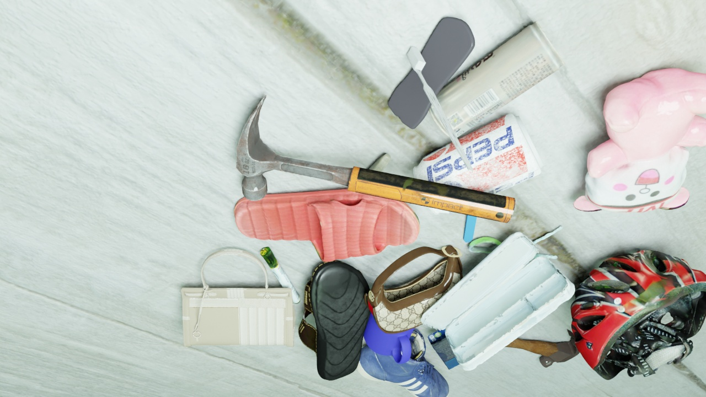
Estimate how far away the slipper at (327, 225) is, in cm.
66.1
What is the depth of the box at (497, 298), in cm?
75.7
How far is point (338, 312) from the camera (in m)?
0.805
